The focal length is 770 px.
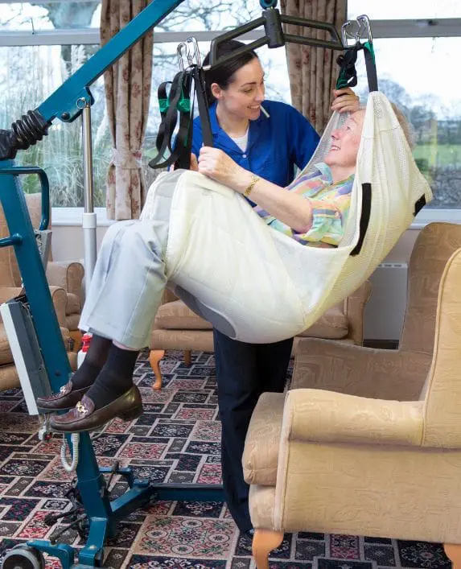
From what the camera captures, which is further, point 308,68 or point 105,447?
point 308,68

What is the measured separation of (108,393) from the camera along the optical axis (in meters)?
2.01

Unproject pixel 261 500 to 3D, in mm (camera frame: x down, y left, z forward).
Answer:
(560, -79, 1982)

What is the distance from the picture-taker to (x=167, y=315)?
414cm

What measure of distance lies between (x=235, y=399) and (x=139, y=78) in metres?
3.14

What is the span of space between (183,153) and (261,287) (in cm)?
42

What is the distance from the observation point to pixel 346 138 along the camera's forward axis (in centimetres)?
224

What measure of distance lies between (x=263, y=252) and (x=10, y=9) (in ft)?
13.9

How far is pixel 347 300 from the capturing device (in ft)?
13.0

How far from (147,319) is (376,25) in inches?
149

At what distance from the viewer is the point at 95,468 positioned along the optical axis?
2.35 m

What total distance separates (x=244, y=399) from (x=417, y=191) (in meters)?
0.85

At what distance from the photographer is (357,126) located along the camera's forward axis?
2.22 meters

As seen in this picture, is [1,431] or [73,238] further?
[73,238]

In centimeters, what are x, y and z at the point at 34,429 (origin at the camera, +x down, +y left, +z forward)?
(67, 91, 355)

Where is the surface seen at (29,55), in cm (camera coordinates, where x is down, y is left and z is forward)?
(-162, 142, 542)

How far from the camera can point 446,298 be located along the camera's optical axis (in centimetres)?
179

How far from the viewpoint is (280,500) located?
6.36ft

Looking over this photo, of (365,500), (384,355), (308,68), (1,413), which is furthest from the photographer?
(308,68)

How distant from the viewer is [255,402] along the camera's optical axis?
8.13 ft

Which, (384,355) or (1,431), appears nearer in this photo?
(384,355)

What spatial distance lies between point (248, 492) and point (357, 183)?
1.09m

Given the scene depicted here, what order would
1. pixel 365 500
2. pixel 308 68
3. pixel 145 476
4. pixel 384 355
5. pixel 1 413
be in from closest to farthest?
pixel 365 500 < pixel 384 355 < pixel 145 476 < pixel 1 413 < pixel 308 68
